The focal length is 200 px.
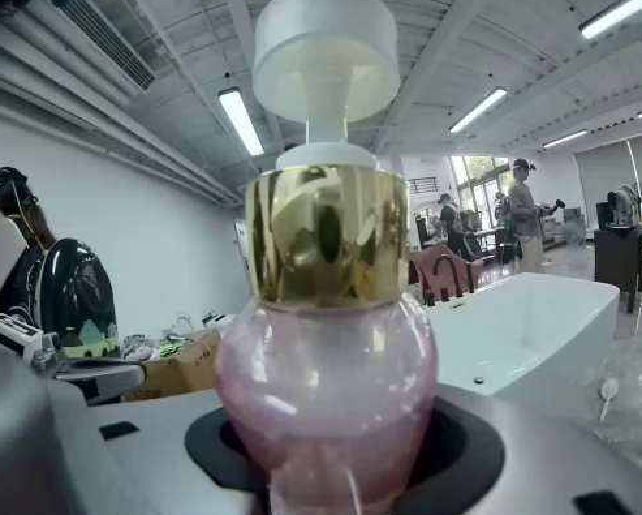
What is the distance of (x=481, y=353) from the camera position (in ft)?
2.99

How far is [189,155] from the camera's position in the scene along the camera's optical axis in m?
2.61

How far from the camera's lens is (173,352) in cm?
111.3

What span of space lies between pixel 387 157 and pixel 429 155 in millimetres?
1013

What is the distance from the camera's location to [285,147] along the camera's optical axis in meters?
2.64

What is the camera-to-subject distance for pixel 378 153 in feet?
11.72

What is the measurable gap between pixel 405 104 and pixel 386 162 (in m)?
1.50

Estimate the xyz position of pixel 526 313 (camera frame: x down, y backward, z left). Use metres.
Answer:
(0.357, -0.893, -1.420)

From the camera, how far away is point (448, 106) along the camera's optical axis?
7.649ft

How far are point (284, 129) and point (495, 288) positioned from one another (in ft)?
10.45

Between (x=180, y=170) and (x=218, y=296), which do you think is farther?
(x=218, y=296)

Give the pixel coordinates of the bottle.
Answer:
(327, 393)

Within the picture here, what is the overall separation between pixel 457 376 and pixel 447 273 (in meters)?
1.06

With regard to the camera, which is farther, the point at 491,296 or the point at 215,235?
the point at 215,235

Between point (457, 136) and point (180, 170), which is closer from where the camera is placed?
point (180, 170)

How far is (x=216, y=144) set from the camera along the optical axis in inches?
101.77

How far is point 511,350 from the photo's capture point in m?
0.88

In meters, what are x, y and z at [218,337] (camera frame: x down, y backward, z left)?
(0.653, -1.529, 0.895)
